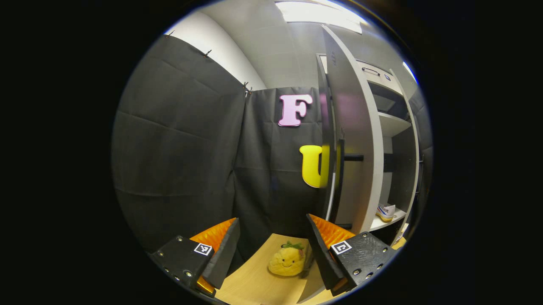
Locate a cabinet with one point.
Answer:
(394, 123)

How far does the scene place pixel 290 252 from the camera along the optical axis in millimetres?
477
